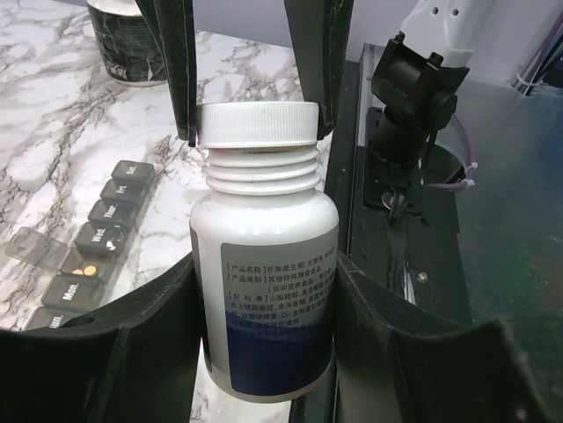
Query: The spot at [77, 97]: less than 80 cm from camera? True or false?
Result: true
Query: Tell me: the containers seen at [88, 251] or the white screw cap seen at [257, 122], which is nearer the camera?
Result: white screw cap
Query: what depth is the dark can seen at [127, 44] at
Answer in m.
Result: 0.448
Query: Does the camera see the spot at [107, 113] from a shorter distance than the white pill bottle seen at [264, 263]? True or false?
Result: false
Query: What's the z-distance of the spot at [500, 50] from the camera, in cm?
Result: 60.6
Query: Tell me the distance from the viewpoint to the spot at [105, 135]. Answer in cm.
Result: 42.9
